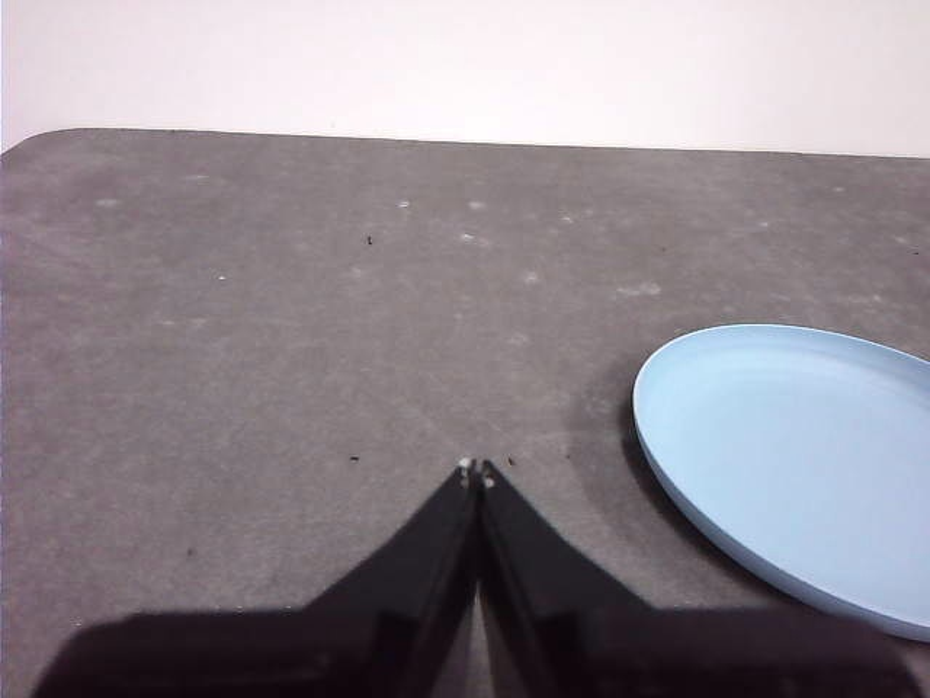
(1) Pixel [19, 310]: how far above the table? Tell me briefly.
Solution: Relative to the table, the height of pixel [19, 310] is 0 millimeters.
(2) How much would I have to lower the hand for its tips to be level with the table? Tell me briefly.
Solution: The tool tip's height over the table is 116 millimeters.
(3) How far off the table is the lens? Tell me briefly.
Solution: The camera is 210 millimeters above the table.
